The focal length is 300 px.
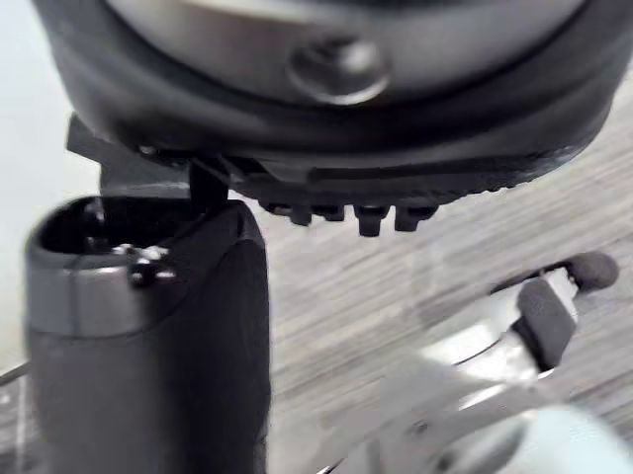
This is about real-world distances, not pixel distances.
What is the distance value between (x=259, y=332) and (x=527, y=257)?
0.623 m

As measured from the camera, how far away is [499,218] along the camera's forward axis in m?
0.590

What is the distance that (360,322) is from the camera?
62.8 cm

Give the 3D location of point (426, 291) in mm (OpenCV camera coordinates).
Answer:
(209, 102, 597)

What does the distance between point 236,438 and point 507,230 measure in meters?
0.641

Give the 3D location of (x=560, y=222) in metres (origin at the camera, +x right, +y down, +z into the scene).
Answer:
(0.441, -0.034, 0.553)

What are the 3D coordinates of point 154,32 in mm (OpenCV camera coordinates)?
(-23, -29, 41)

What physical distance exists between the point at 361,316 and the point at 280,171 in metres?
0.599

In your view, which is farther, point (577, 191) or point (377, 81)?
point (577, 191)

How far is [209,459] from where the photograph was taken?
0.060 metres

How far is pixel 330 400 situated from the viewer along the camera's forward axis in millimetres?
601

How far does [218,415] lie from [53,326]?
33 millimetres

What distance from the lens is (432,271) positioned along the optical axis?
1.982 ft

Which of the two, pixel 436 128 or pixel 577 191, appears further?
pixel 577 191

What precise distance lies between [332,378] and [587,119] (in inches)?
24.99

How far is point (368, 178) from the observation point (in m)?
0.068

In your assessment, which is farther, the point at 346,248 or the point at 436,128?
the point at 346,248

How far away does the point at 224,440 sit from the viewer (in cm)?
6.2

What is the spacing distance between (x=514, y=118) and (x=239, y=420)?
8.1 centimetres

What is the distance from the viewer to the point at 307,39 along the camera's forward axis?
4.3cm

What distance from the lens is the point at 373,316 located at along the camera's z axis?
0.620m
